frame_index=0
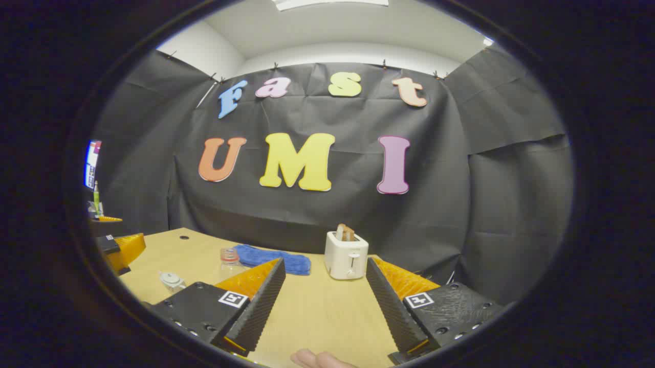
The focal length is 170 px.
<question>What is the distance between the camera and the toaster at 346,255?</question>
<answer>It's about 49.1 cm away.</answer>
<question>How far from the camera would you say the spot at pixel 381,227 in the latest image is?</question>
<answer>That's 72.4 cm.</answer>
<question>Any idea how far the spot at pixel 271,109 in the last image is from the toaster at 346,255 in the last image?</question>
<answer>About 98.3 cm.</answer>
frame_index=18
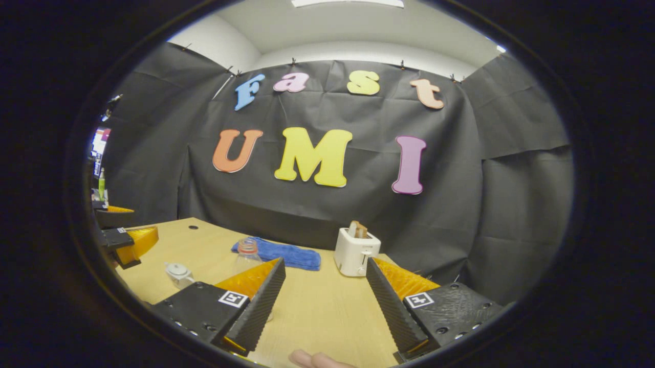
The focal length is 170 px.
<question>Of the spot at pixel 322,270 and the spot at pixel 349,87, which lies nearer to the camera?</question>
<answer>The spot at pixel 322,270.</answer>
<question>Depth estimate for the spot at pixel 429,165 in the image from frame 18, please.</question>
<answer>66.9 cm.</answer>
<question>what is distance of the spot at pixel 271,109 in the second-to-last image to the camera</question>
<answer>That's 87.5 cm.</answer>
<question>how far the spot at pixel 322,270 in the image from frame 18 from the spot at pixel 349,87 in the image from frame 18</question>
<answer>Around 113.5 cm.</answer>
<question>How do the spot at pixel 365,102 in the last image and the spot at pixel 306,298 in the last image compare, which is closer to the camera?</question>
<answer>The closer one is the spot at pixel 306,298 in the last image.</answer>
